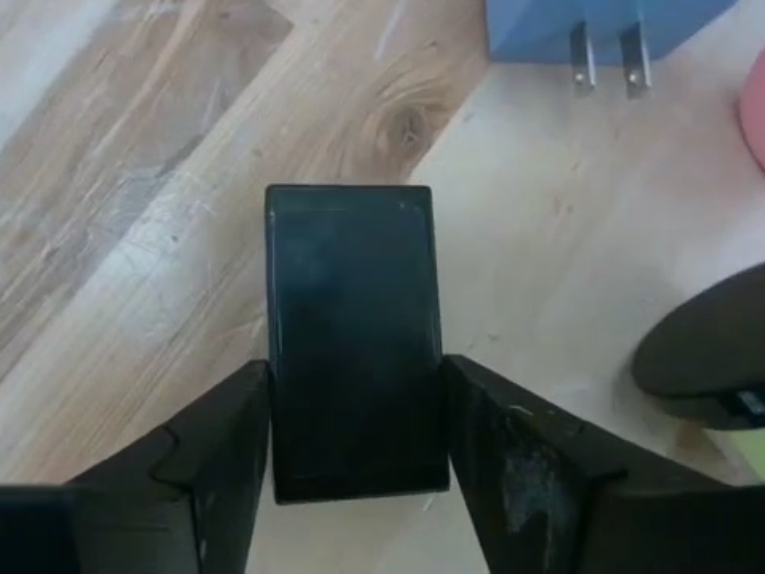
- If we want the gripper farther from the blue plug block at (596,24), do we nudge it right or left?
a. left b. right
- a
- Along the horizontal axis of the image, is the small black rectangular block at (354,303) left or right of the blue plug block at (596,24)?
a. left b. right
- a
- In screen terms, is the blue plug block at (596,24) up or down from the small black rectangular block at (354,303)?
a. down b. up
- b
